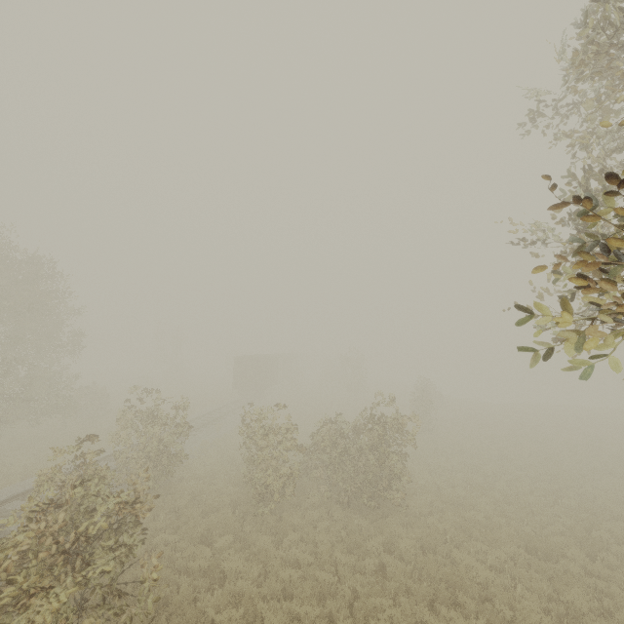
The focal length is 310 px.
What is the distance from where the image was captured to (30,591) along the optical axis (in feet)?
17.3

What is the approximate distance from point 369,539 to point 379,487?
1766 mm

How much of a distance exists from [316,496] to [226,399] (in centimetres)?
2465

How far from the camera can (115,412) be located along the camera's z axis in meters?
27.9

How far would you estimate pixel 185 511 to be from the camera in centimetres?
1163

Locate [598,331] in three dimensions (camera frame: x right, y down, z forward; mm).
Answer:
(1967, 137, 2145)

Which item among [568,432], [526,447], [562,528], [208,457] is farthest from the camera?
[568,432]

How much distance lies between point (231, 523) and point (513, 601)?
8560 mm

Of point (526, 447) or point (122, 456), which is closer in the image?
point (122, 456)

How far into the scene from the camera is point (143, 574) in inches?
250

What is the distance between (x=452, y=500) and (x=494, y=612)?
5.55m

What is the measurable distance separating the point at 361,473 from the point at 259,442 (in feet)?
15.5

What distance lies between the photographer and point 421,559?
9.80 meters

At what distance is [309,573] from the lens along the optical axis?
9117mm

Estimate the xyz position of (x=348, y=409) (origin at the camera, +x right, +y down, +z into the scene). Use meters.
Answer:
(3.82, 10.14, 32.62)

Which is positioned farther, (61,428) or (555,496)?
(61,428)

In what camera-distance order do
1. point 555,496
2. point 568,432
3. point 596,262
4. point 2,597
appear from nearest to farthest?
point 596,262 < point 2,597 < point 555,496 < point 568,432

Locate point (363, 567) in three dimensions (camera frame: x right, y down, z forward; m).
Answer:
(1.57, 7.87, 9.59)

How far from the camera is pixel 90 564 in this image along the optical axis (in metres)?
5.93

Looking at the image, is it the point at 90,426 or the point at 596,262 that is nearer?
the point at 596,262

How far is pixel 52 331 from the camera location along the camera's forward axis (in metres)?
21.0
